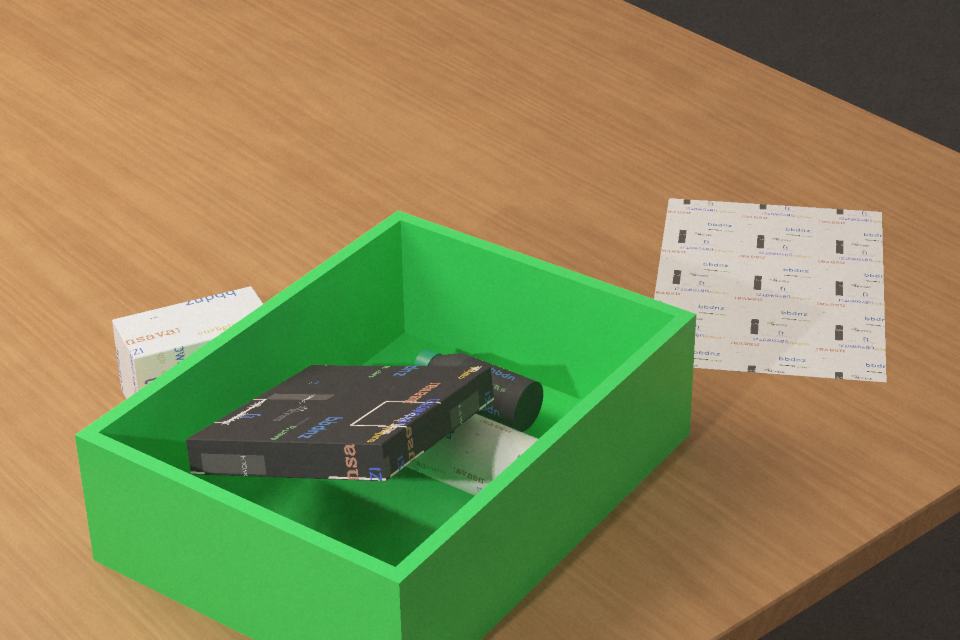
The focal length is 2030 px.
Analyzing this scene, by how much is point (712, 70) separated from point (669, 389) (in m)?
0.729

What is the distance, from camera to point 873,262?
192.4 cm

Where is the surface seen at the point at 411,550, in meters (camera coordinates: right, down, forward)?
(-0.053, 0.178, 1.570)

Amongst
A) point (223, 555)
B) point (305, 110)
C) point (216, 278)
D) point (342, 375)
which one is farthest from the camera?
point (305, 110)

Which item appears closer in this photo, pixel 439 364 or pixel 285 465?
pixel 285 465

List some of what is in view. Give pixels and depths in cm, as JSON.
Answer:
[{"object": "box", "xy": [342, 422], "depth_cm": 149.4}]

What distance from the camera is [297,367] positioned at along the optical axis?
1.700 meters

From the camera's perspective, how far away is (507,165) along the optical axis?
209.3 cm

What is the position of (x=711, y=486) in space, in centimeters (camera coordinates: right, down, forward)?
(18.7, 13.4, 163.8)

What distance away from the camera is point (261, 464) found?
1.475 meters

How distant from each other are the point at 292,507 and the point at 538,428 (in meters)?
0.224

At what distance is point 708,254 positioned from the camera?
1.939m

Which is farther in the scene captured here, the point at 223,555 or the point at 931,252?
the point at 931,252

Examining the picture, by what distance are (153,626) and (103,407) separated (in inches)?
11.49

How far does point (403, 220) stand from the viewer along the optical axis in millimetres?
1763

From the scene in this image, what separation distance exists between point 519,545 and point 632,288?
0.457 metres

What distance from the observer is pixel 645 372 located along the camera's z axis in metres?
1.585

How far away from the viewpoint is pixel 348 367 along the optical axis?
1.648m
